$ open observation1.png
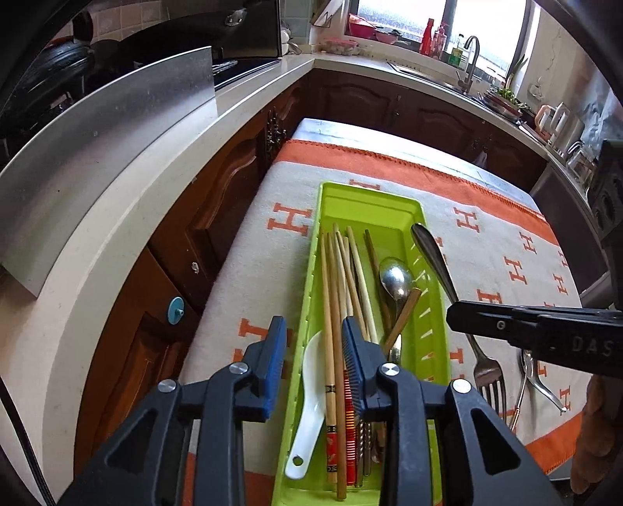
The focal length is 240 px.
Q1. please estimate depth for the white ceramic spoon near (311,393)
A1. 15.9 cm.

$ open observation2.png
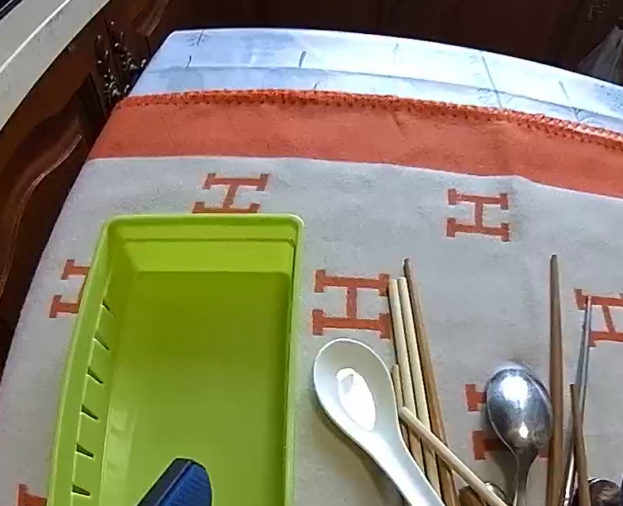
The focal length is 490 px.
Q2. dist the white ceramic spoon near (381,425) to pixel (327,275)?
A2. 9.9 cm.

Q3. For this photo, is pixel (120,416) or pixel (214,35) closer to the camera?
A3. Pixel (120,416).

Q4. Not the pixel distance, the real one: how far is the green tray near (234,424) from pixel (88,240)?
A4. 17.1 cm.

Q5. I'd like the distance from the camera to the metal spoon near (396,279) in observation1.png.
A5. 22.5 cm.

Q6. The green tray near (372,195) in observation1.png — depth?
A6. 25.2 cm.

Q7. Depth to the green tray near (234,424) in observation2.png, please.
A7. 24.5 cm.

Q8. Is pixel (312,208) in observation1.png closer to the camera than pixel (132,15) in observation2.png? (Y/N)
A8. Y.

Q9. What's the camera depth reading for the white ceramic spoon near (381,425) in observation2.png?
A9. 24.1 cm.

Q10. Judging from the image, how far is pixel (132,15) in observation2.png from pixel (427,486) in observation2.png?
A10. 58.6 cm.

